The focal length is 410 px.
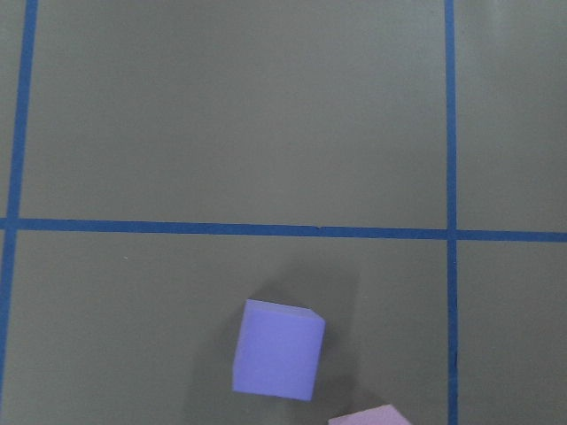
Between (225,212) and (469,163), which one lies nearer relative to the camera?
(225,212)

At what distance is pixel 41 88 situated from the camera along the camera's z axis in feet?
1.191

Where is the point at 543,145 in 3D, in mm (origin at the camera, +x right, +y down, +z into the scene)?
(268, -71, 423)

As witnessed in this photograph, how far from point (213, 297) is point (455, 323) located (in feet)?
0.764

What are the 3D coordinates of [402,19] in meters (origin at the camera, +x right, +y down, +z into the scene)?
(0.120, -0.196, 0.413)

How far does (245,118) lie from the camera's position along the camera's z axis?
385 millimetres

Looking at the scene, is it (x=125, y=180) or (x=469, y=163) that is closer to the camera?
(x=125, y=180)

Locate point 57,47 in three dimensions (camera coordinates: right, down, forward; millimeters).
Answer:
(-203, -150, 368)

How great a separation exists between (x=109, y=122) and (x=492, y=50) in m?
0.386

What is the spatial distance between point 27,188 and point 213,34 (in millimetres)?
216

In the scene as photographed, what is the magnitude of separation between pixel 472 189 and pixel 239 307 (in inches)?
10.06

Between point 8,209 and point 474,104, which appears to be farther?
point 474,104

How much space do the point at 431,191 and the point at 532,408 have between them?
0.234 m

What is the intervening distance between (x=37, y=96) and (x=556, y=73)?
0.513 m

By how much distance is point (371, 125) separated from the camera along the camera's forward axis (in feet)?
1.315

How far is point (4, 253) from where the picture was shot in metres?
0.348

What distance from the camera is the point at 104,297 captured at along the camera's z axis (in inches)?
14.05

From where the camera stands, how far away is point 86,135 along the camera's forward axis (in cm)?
36.5

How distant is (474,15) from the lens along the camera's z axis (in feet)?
1.392

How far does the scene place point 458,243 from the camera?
403 millimetres

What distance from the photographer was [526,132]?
422 millimetres
